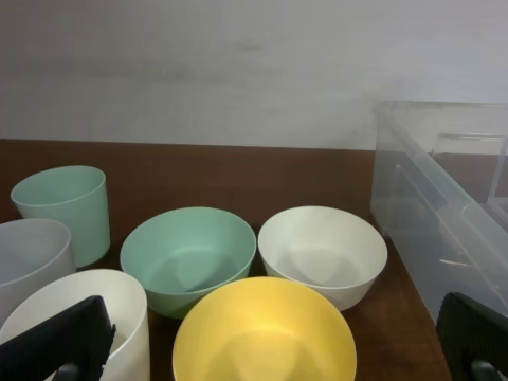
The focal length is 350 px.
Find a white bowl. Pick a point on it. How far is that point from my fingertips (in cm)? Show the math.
Where the fingertips would meet: at (274, 313), depth ≈ 9.5 cm
White bowl: at (323, 249), depth ≈ 37.9 cm
Ahead = object depth - fingertip depth = 37.9 - 9.5 = 28.4 cm
Right of the fingertips ≈ 5.1 cm
Down from the fingertips ≈ 3.0 cm
Distance = sqrt(ahead^2 + right^2 + down^2) = sqrt(28.4^2 + 5.1^2 + 3.0^2) = 29.0 cm
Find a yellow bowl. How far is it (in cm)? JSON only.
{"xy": [264, 332], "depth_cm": 28.3}
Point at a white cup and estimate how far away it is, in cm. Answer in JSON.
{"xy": [13, 258], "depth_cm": 27.5}
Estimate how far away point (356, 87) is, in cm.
57.3
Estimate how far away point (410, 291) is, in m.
0.338
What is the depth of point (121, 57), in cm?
54.9
